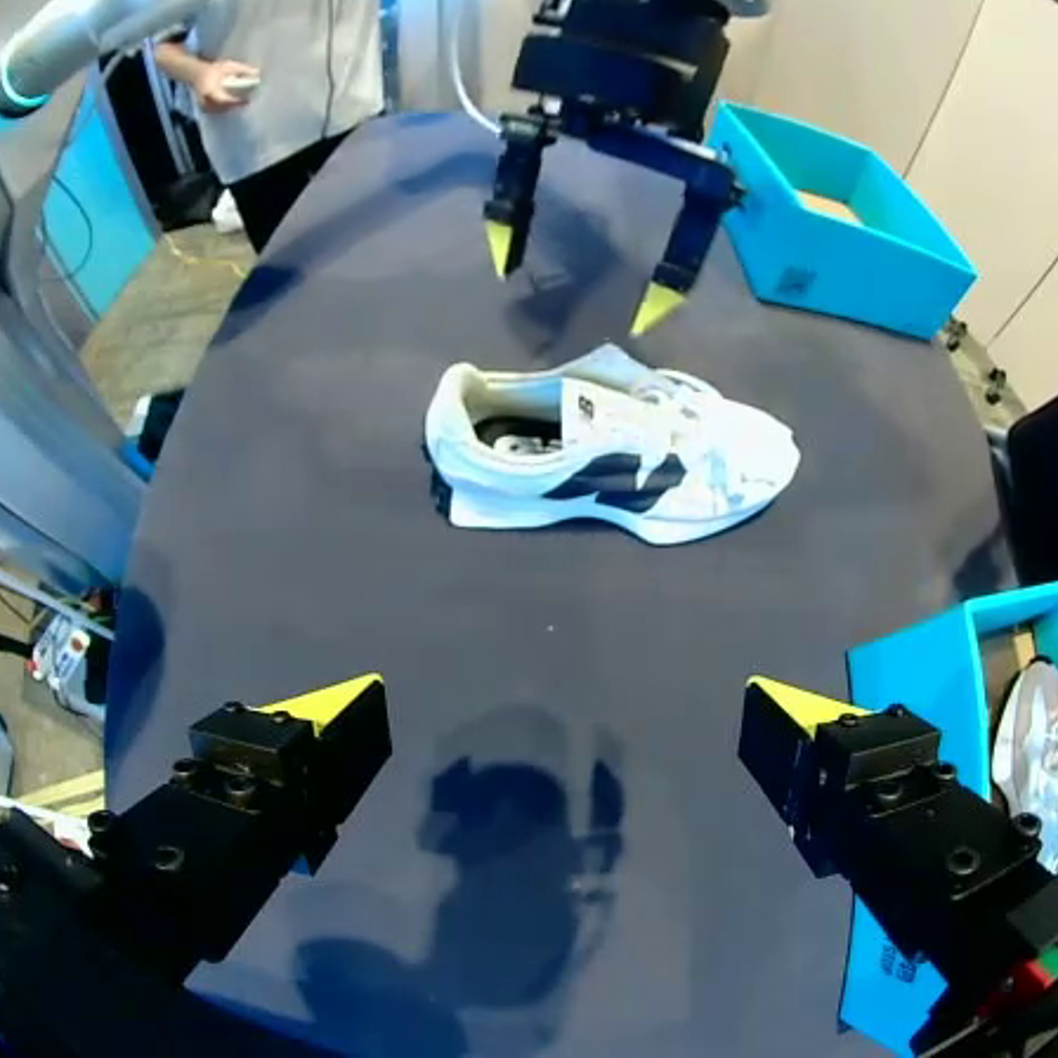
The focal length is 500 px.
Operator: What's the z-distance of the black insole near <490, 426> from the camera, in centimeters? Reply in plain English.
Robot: From the lens, the black insole near <490, 426> is about 36.3 centimeters away.
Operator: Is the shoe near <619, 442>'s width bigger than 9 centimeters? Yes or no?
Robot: yes
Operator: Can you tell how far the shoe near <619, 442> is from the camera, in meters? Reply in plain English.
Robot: From the lens, the shoe near <619, 442> is about 0.309 meters away.
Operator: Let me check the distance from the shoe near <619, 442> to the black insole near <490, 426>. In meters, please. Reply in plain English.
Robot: The estimated distance from the black insole near <490, 426> to the shoe near <619, 442> is 0.107 meters.
